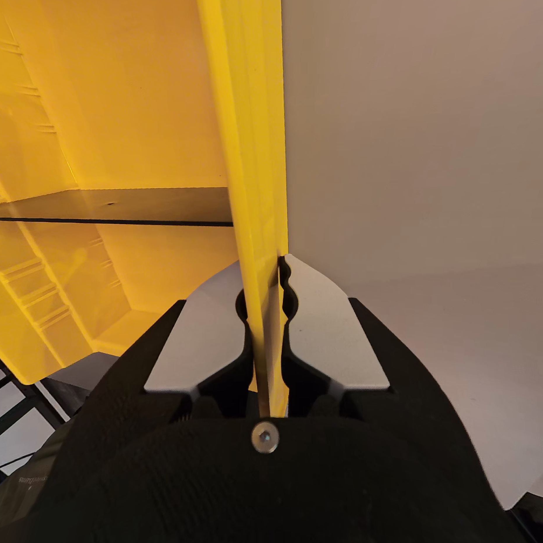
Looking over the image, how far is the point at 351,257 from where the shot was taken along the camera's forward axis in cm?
16.5

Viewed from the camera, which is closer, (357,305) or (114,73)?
(357,305)

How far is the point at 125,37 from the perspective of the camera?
13.9cm

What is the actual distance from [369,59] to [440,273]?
0.126m

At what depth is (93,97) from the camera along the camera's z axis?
15.9 cm

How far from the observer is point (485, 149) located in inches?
4.66

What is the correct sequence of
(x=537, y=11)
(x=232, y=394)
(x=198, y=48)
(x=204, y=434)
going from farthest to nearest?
(x=198, y=48)
(x=537, y=11)
(x=232, y=394)
(x=204, y=434)

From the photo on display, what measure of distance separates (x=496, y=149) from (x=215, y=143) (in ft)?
0.498

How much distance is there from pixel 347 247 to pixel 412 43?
0.339 feet

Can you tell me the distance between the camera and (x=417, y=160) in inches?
5.04

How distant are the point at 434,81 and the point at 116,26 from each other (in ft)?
0.580

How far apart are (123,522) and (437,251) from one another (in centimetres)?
17.6

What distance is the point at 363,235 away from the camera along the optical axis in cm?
15.5

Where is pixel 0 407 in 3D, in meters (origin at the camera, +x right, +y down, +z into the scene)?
(-1.837, 0.921, 1.575)

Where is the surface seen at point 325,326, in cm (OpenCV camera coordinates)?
(1.9, 1.9, 8.4)

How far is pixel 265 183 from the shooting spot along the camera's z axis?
99mm

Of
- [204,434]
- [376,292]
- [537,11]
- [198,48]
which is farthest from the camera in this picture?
[376,292]

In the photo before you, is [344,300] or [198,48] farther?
[198,48]

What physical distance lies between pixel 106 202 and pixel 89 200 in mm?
18

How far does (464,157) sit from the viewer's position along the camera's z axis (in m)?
0.122

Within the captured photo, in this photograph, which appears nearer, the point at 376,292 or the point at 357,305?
the point at 357,305

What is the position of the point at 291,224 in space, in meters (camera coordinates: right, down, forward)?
(0.015, -0.033, 0.166)

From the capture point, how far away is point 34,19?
0.147 meters
